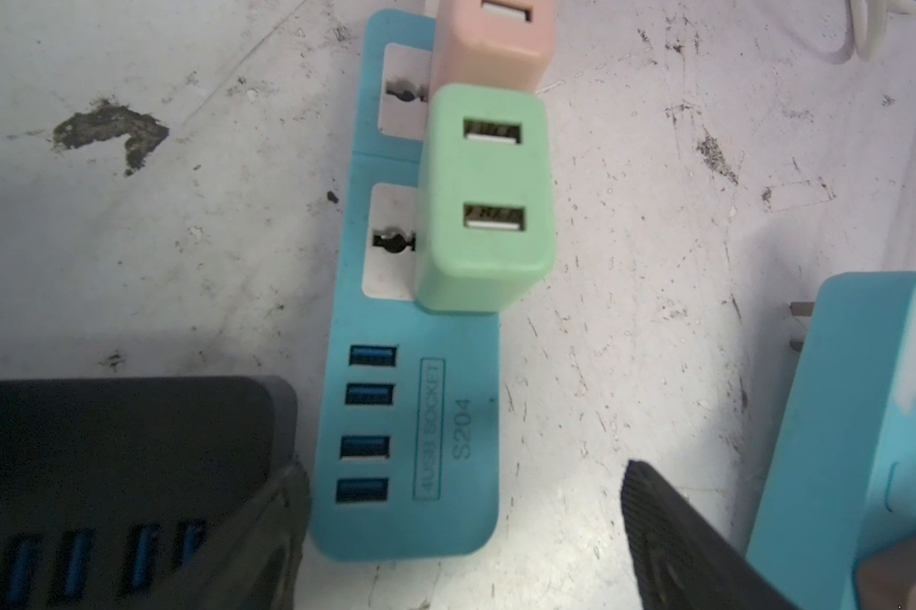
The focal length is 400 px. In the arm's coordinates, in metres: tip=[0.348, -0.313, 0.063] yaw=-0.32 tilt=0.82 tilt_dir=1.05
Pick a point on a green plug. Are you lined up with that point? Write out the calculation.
Green plug: at (487, 230)
Where the gripper would land if lowered straight down: (456, 479)
Error right in the picture ≈ -0.004 m
Error up in the picture ≈ 0.047 m
Picture right, in the arm's axes = (cos(yaw), sin(yaw)) = (cos(-0.32), sin(-0.32)) = (0.949, -0.315)
Picture up, in the arm's axes = (-sin(yaw), cos(yaw)) = (0.315, 0.949)
Move = error right × picture right + error up × picture up = -0.004 × (0.949, -0.315) + 0.047 × (0.315, 0.949) = (0.011, 0.046) m
New position = tip + move = (0.348, -0.313) + (0.011, 0.046) = (0.359, -0.267) m
Distance to move = √(0.011² + 0.046²) = 0.047 m
Lined up (within 0.02 m)? 0.047 ≥ 0.02, so no
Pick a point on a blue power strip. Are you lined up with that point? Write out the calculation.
Blue power strip: at (404, 483)
Where the gripper would land if lowered straight down: (456, 479)
Error right in the picture ≈ -0.015 m
Error up in the picture ≈ -0.001 m
Picture right, in the arm's axes = (cos(yaw), sin(yaw)) = (cos(-0.32), sin(-0.32)) = (0.949, -0.315)
Picture up, in the arm's axes = (-sin(yaw), cos(yaw)) = (0.315, 0.949)
Move = error right × picture right + error up × picture up = -0.015 × (0.949, -0.315) + (-0.001) × (0.315, 0.949) = (-0.015, 0.004) m
New position = tip + move = (0.348, -0.313) + (-0.015, 0.004) = (0.333, -0.309) m
Distance to move = √((-0.015)² + 0.004²) = 0.016 m
Lined up (within 0.02 m)? 0.016 < 0.02, so yes
